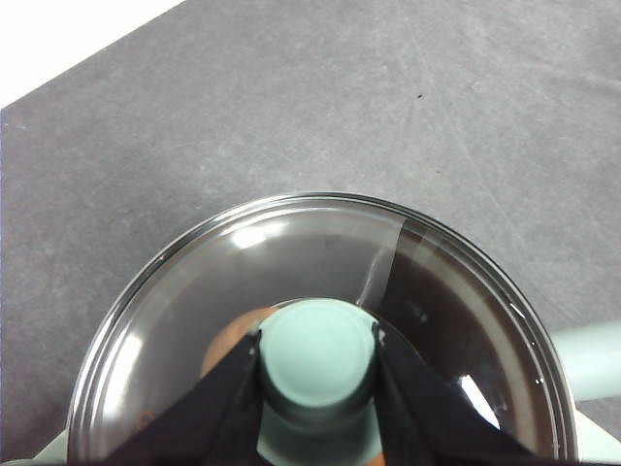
(1) Depth of the surface at (450, 286) from the viewer?
Solution: I'd estimate 16.8 centimeters.
(2) Depth of the surface at (575, 146) from the viewer?
Solution: I'd estimate 38.8 centimeters.
(3) Depth of the surface at (190, 30) from the viewer?
Solution: I'd estimate 46.8 centimeters.
(4) Depth of the surface at (148, 449) from the viewer?
Solution: I'd estimate 7.0 centimeters.
(5) Depth of the surface at (362, 46) from the viewer?
Solution: I'd estimate 45.7 centimeters.
(6) Depth of the surface at (201, 322) from the viewer?
Solution: I'd estimate 16.6 centimeters.
(7) Could you estimate how far the surface at (135, 90) is from the camera?
Solution: I'd estimate 42.2 centimeters.
(8) Using depth, how far is the surface at (362, 46) from the surface at (190, 30)?
Solution: Estimated: 18.2 centimeters.
